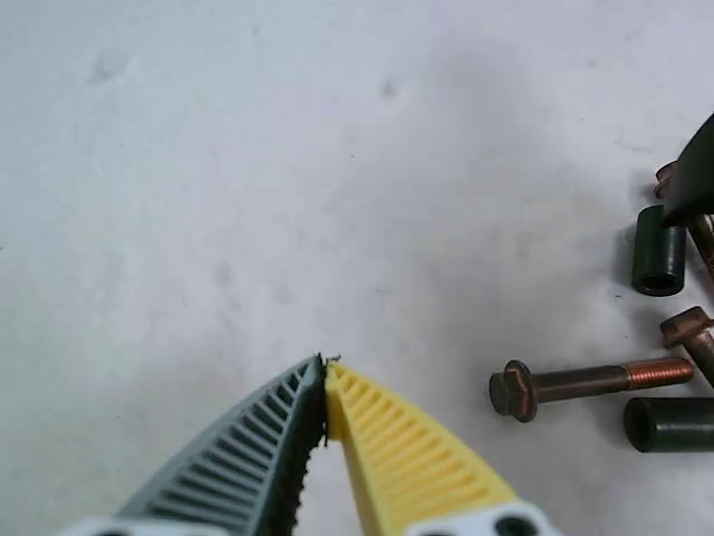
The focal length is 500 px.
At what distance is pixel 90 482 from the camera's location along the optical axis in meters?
0.186

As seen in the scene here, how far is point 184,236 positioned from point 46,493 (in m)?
0.115

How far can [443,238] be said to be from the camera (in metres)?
0.220

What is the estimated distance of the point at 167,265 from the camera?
229mm

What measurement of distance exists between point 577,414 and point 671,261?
0.071 meters

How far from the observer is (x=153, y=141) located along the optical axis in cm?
26.5

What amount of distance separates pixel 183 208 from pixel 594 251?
188 millimetres

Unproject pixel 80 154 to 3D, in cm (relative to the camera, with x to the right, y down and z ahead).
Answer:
(-14.6, -6.1, 26.5)

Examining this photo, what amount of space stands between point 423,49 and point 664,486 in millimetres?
235

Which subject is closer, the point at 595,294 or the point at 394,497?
the point at 394,497

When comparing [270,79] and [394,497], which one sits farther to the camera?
[270,79]

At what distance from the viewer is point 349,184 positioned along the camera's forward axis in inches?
9.47

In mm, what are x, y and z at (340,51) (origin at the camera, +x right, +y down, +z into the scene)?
(-10, -124, 287)

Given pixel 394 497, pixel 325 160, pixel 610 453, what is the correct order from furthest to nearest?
pixel 325 160, pixel 610 453, pixel 394 497

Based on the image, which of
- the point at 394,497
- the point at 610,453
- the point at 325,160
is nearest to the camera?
the point at 394,497

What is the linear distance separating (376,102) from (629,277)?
0.148 meters

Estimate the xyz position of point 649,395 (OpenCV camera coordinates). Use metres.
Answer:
(0.107, 0.046, 0.186)

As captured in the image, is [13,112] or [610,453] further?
[13,112]

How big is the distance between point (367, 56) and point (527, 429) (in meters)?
0.212

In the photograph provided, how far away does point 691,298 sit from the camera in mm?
206

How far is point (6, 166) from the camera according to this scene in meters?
0.264

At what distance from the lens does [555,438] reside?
181 millimetres

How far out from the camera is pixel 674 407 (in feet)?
0.571
